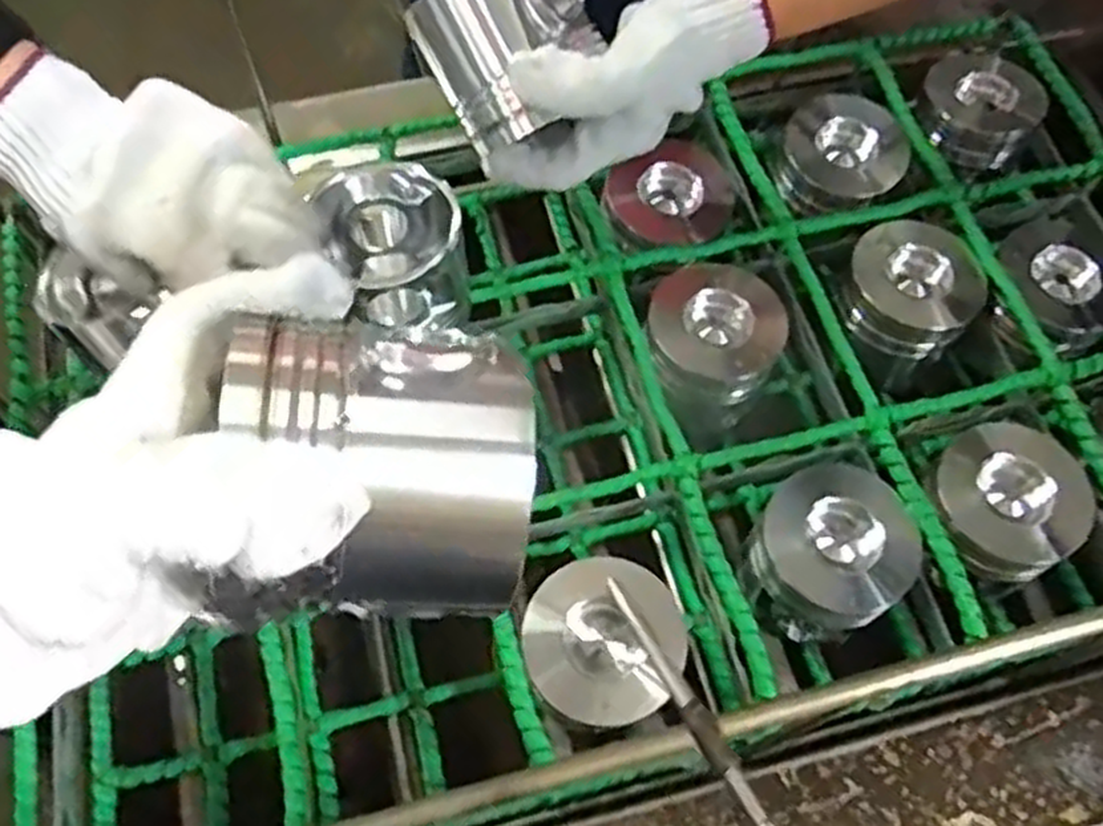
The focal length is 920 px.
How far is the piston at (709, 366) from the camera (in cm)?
65.2
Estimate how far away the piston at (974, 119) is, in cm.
73.8
